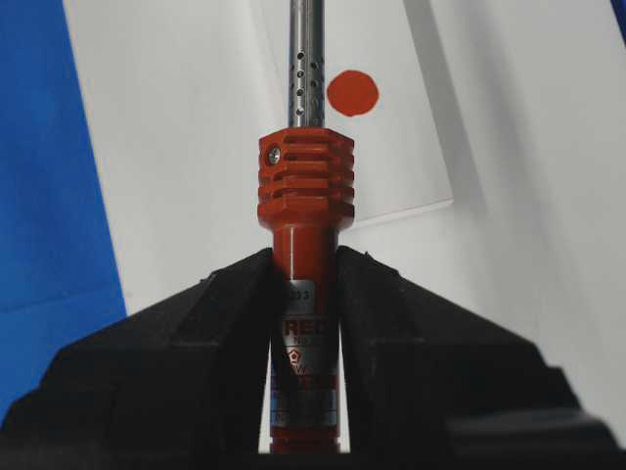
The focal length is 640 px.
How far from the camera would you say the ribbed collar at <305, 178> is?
about 150 millimeters
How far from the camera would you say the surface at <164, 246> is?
about 267 millimeters
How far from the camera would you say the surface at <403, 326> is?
about 94 millimeters
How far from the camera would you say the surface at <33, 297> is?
about 275 millimeters
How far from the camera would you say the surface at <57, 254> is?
about 277 millimeters
